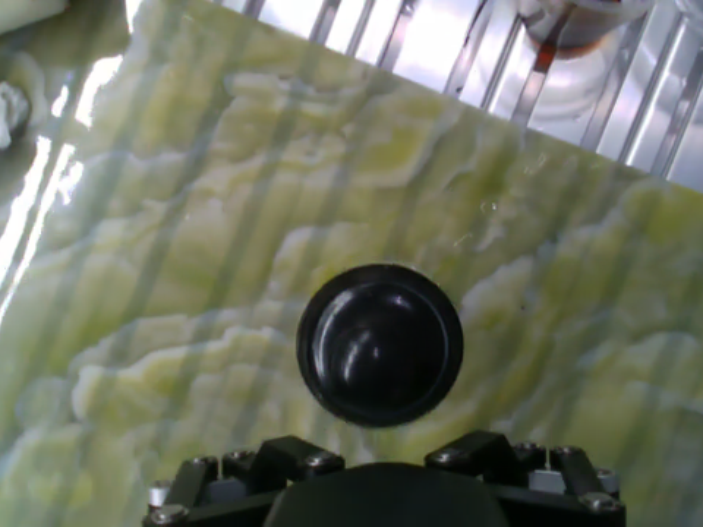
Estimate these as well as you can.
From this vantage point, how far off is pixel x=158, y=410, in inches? 14.8 inches.
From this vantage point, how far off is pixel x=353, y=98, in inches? 14.3 inches.
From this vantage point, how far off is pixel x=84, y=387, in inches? 15.0 inches.
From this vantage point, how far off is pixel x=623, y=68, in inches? 13.8 inches.
